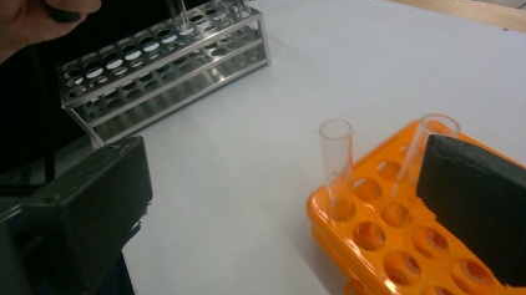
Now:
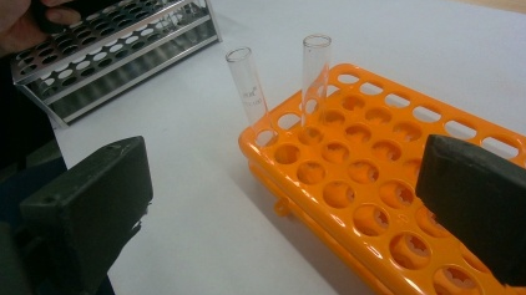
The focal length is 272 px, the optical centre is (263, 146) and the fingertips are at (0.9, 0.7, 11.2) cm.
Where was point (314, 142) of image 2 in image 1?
[402, 224]
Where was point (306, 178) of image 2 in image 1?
[393, 271]
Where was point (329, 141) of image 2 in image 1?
[418, 224]
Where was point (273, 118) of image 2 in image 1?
[349, 183]
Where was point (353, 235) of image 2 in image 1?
out of view
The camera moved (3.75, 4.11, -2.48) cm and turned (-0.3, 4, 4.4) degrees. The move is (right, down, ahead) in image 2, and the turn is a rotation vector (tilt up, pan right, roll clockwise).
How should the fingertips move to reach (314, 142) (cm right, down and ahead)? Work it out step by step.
Same point in image 1: (402, 224)
Lens distortion: small
Without the rotation = (402, 224) rotated by (0.3, -4, -4.4) degrees = (384, 210)
Shift in x = 384 - 314 = 70 px
Pixels from centre = 384 - 263 = 121 px
Depth = (focal length * move right - pixels from centre * move ahead) / shift = (272 * 3.75 - 121 * (-2.48)) / 70 = (1020 - (-300.08)) / 70 = 1320.08 / 70 = 18.9 cm
Right of the camera = (x - centre x) * depth / focal length = (314 - 263) * 18.9 / 272 = 3.5 cm
Down from the camera = (y - centre y) * depth / focal length = (142 - 146) * 18.9 / 272 = -0.3 cm
Offset = (right, down, depth) - fingertips = (3.5, -0.3, 18.9) - (0.9, 0.7, 11.2) = (2.6, -1.0, 7.7) cm
Between the fingers? no
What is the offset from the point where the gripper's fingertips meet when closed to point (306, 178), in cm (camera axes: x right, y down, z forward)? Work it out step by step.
Same point in image 1: (393, 271)
Lens distortion: small
Without the rotation = (393, 271) rotated by (0.3, -4, -4.4) degrees = (379, 256)
Shift in y = 256 - 178 = 78 px
Pixels from centre = 256 - 146 = 110 px
Depth = (focal length * move down - pixels from centre * move ahead) / shift = (272 * 4.11 - 110 * (-2.48)) / 78 = (1117.92 - (-272.8)) / 78 = 1390.72 / 78 = 17.8 cm
Right of the camera = (x - centre x) * depth / focal length = (306 - 263) * 17.8 / 272 = 2.8 cm
Down from the camera = (y - centre y) * depth / focal length = (178 - 146) * 17.8 / 272 = 2.1 cm
Offset = (right, down, depth) - fingertips = (2.8, 2.1, 17.8) - (0.9, 0.7, 11.2) = (1.9, 1.4, 6.6) cm
Between the fingers? no
